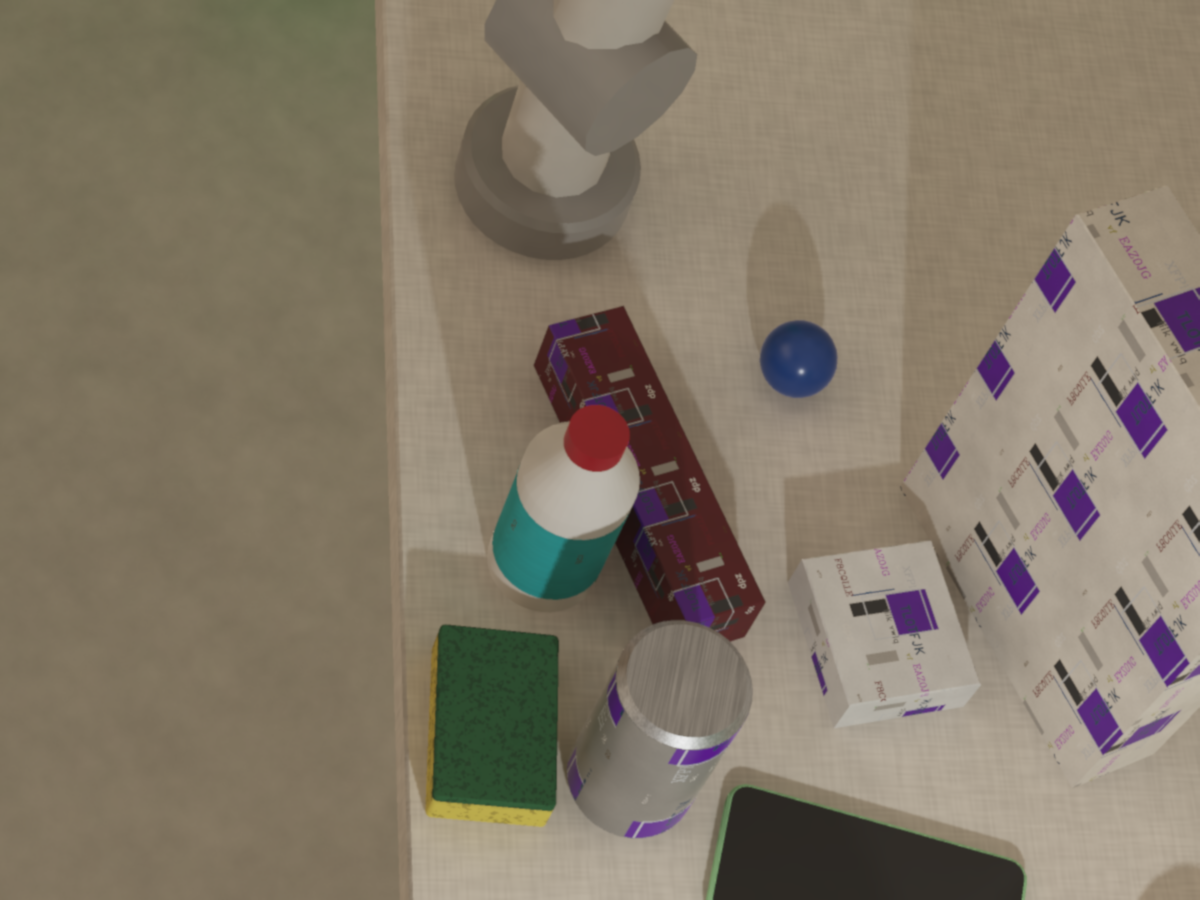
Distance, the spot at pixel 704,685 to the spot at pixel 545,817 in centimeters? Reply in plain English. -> A string stretched from the spot at pixel 704,685 to the spot at pixel 545,817 would measure 12 centimeters.
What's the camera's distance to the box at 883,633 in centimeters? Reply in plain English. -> The camera sees the box at 883,633 at a depth of 144 centimeters.
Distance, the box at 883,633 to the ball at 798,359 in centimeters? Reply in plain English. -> The 3D distance between the box at 883,633 and the ball at 798,359 comes to 16 centimeters.
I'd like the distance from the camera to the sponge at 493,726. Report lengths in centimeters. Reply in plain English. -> From where the picture was taken, the sponge at 493,726 is about 137 centimeters away.
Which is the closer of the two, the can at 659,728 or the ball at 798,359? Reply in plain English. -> Measured from the camera, the closer of the can at 659,728 and the ball at 798,359 is the can.
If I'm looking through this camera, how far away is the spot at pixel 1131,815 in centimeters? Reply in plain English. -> The spot at pixel 1131,815 has a depth from the camera of 146 centimeters.
